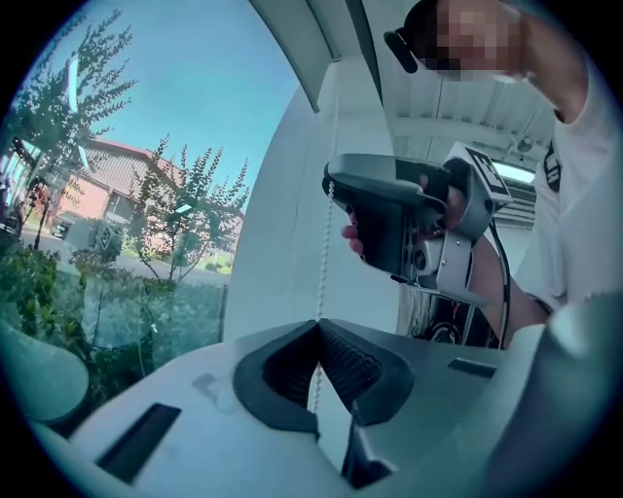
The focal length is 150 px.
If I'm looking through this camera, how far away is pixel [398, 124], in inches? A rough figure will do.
Looks like 44 in.
